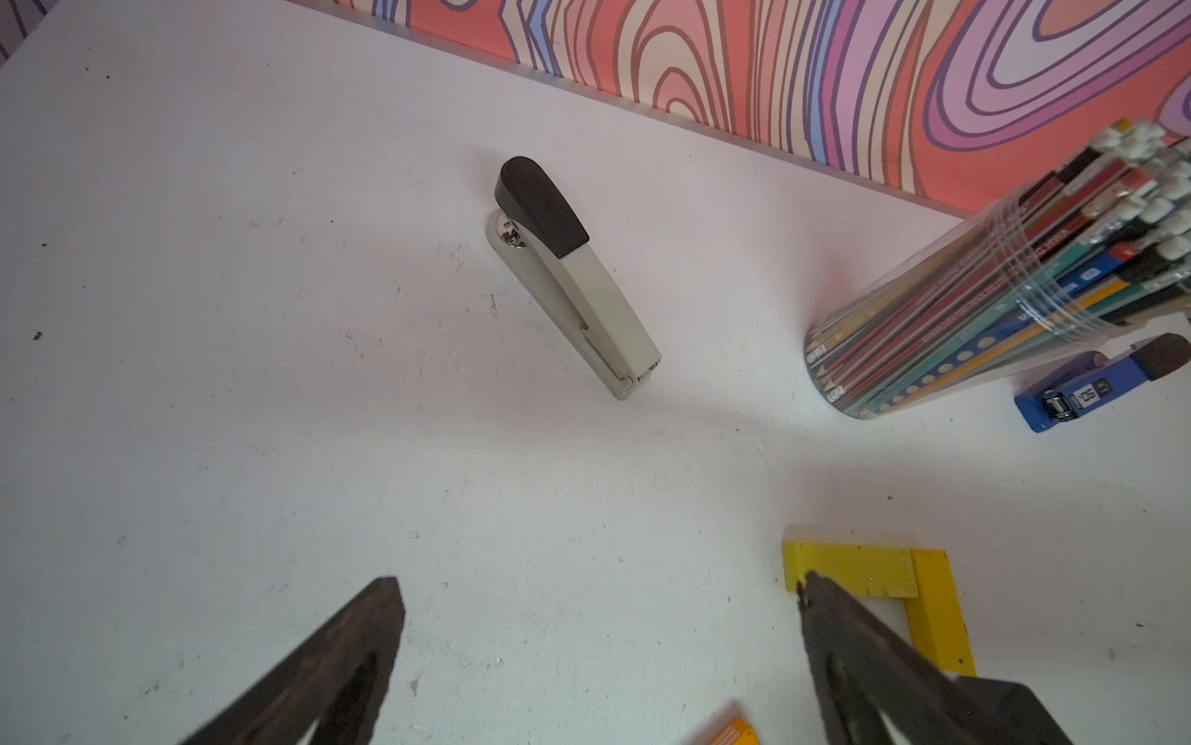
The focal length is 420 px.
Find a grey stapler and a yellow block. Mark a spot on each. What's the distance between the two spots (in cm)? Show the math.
Grey stapler: at (539, 239), depth ≈ 24.2 cm
Yellow block: at (932, 611), depth ≈ 26.3 cm
Offset in the image plane ≈ 32.6 cm
Depth offset = 26.3 − 24.2 = 2.1 cm
Distance = √(offset in the image plane² + depth offset²) = √(32.6² + 2.1²) = 32.7 cm
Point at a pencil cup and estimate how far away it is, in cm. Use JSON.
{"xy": [969, 314], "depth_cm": 22.0}
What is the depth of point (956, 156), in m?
0.42
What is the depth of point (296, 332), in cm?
23.6
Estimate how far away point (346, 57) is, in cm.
31.1
